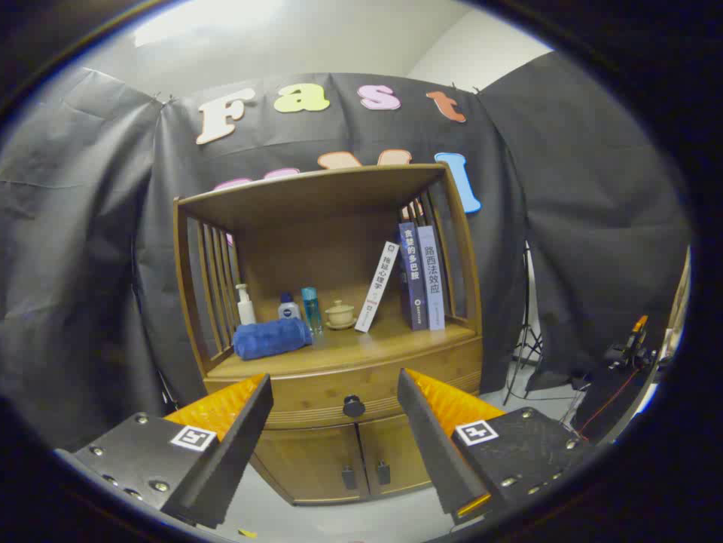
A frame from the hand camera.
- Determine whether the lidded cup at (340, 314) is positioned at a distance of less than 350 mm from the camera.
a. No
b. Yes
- a
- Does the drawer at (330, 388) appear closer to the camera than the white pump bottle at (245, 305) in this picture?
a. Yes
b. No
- a
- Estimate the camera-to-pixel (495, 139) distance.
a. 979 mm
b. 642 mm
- a
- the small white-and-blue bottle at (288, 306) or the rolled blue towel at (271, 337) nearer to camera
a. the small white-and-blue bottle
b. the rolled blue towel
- b
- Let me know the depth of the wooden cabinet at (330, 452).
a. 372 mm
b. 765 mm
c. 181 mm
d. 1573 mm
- a
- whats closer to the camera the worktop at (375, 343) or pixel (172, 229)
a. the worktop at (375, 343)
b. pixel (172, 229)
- a
